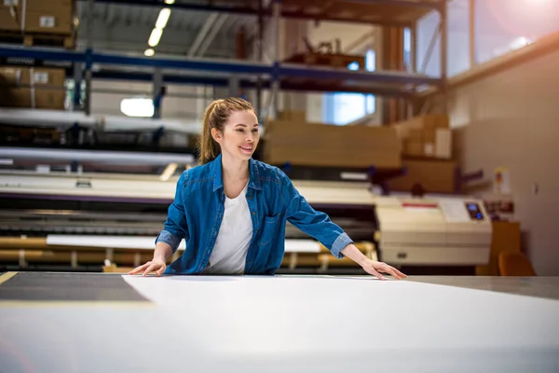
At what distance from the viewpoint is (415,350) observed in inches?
36.4

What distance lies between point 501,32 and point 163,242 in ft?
14.2

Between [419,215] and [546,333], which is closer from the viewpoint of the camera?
[546,333]

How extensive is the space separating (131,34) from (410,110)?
27.8 feet

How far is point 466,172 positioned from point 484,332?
15.2ft

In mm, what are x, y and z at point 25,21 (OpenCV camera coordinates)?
(-1801, -1167, 4488)

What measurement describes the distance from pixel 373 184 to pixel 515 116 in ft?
4.06

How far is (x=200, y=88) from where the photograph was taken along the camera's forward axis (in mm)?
15391

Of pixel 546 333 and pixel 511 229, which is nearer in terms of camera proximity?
pixel 546 333

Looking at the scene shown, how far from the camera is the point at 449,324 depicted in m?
1.09

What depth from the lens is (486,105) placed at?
5.23 metres

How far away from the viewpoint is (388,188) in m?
5.11

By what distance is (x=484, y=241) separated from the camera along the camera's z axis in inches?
171

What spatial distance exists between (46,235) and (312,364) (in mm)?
3517

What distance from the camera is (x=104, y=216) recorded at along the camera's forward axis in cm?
399

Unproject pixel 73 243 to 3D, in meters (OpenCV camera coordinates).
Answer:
(-1.24, 0.35, 3.81)

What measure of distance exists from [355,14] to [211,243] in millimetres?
4247

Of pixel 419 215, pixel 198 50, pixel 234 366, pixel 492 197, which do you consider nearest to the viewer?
pixel 234 366

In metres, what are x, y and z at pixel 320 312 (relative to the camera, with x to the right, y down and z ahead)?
(0.08, 0.23, 1.16)

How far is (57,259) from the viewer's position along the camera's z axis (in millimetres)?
3943

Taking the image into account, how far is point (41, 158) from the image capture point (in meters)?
4.30

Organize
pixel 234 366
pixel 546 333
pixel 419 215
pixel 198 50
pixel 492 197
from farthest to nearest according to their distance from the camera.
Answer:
pixel 198 50 > pixel 492 197 > pixel 419 215 > pixel 546 333 > pixel 234 366

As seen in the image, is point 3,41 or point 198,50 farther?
point 198,50
